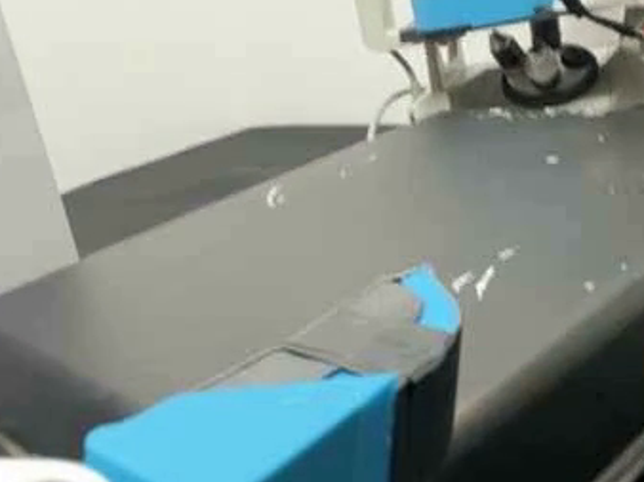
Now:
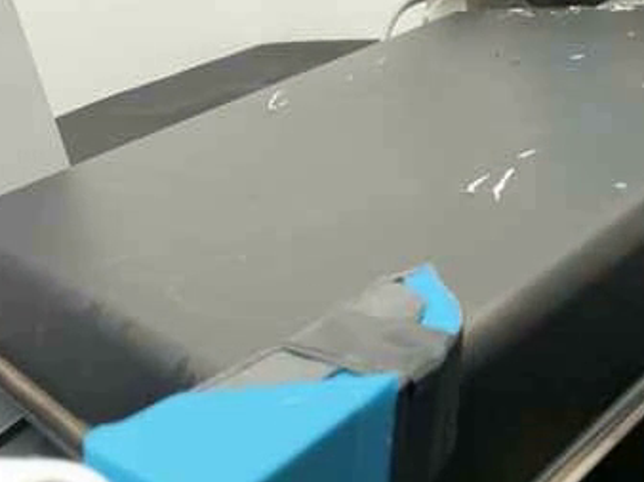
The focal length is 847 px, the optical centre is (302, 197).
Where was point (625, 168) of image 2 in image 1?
[592, 269]
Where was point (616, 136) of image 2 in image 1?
[585, 238]
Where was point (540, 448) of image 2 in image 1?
out of view
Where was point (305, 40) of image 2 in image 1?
[296, 126]
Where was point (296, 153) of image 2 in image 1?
[293, 248]
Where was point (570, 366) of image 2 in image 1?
[546, 454]
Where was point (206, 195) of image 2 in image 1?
[211, 288]
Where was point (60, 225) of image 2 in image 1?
[73, 317]
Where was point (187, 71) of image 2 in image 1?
[181, 154]
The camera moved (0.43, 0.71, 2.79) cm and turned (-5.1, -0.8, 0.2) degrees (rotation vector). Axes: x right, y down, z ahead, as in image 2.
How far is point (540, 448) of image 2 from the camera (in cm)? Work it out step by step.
Match in image 1: out of view, so can't triangulate
Depth ≈ 20.5 cm
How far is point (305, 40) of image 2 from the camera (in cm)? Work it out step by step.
Match in image 1: (296, 126)
Lens distortion: small
With the camera's turn undone = (296, 126) rotated by (5.1, 0.8, -0.2) degrees = (307, 49)
Shift in y = 49 − 40 = 9 px, too small to triangulate
Depth ≈ 132.5 cm
